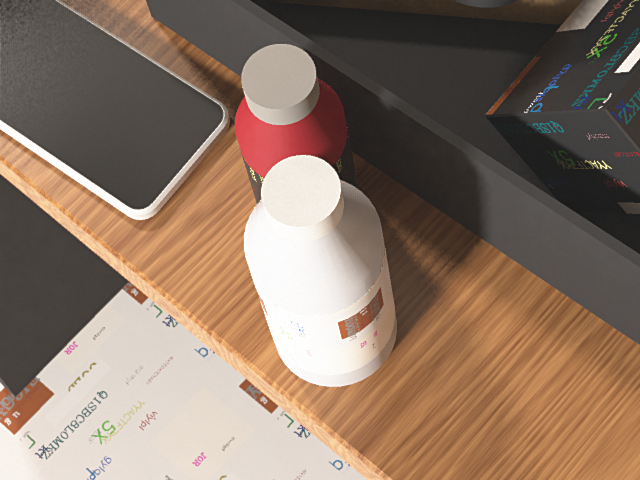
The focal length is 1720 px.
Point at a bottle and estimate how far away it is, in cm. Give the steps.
Pixel: (321, 273)
Opposite edges: (254, 283), (386, 257)
Size in pixels = sqrt((386 - 254)^2 + (283 - 257)^2) = 135 px
Real size ≈ 5.4 cm
Distance from the camera = focal length * real size / size in pixels = 1720 * 5.4 / 135 = 68.8 cm
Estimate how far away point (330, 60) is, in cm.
73.8
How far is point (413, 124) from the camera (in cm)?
72.6
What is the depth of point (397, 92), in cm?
81.1
